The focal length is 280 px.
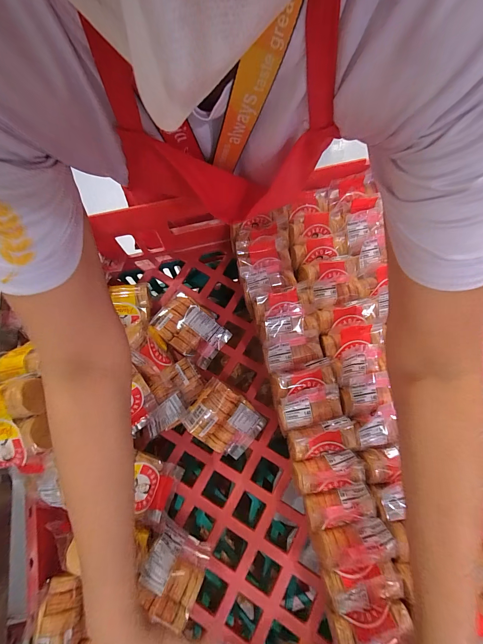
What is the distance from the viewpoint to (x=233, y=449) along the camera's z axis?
0.458m

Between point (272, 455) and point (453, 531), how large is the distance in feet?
0.878

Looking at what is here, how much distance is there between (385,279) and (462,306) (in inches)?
8.69

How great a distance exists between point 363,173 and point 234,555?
73.2 centimetres

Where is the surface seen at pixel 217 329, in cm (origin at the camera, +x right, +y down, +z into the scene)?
(-4.3, 1.3, 49.1)

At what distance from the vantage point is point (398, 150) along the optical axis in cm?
18.4

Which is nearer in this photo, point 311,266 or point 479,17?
point 479,17

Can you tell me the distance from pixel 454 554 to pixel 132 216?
536 millimetres

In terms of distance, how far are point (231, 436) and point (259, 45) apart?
44.5 centimetres

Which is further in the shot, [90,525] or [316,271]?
[316,271]

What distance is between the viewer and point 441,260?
0.193 meters

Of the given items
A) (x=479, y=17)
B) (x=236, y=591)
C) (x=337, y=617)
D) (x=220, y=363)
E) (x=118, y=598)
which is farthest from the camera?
(x=220, y=363)

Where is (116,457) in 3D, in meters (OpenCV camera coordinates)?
(-0.122, 0.132, 0.273)

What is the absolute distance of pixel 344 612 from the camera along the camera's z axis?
32.5 centimetres

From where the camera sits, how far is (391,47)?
143 mm

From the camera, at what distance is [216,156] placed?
26.6 cm

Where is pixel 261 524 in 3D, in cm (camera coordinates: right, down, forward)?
(3.0, 31.3, 43.1)

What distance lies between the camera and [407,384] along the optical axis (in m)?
0.271

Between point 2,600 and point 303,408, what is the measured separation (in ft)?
1.356

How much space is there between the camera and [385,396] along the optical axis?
1.338ft

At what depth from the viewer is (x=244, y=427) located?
17.22 inches

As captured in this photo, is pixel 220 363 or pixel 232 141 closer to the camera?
pixel 232 141

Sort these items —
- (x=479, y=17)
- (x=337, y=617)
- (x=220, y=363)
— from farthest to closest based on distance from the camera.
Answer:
(x=220, y=363), (x=337, y=617), (x=479, y=17)
